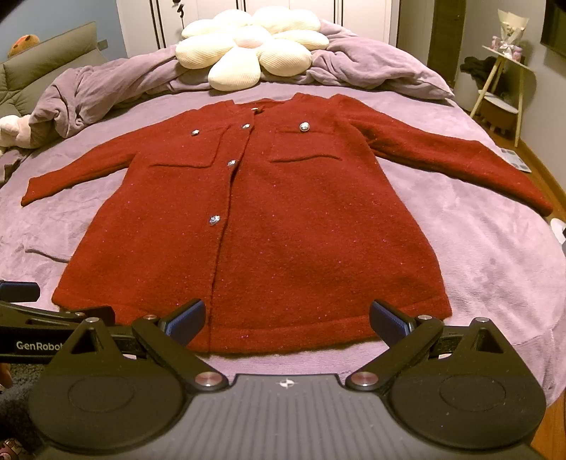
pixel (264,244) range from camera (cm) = 29
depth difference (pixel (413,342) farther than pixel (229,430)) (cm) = 3
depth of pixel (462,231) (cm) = 29
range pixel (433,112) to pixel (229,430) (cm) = 74
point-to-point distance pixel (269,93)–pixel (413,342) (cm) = 74
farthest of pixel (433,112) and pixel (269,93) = pixel (269,93)
